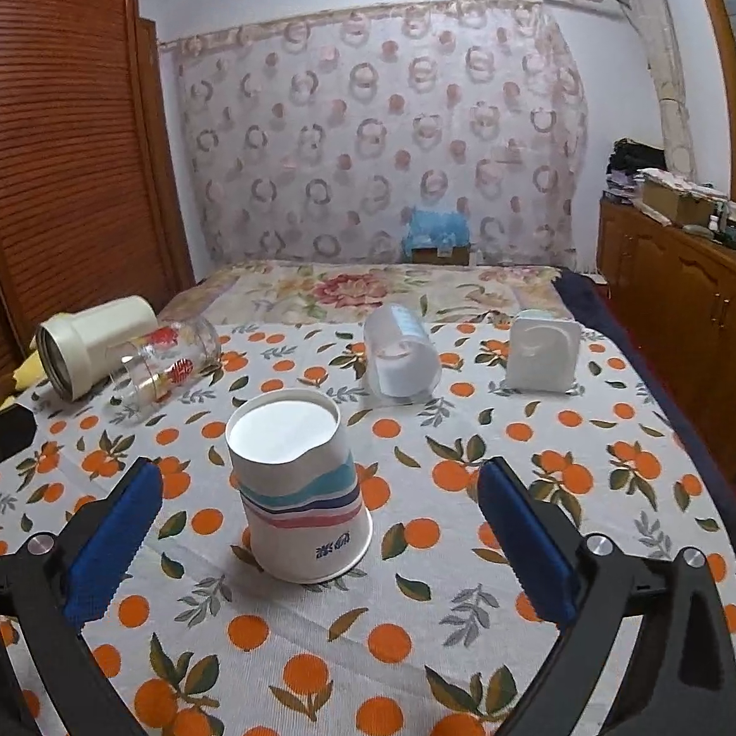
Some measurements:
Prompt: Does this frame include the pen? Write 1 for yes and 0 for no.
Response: 0

Prompt: Give the pixel coordinates of a paper cup.
Response: <300, 491>

Prompt: Find a cream tumbler and give the pixel.
Response: <95, 345>

Prompt: Where along the depth axis is the orange-print cloth @ <449, 655>, counting from the camera, in cm?
Response: 13.4cm

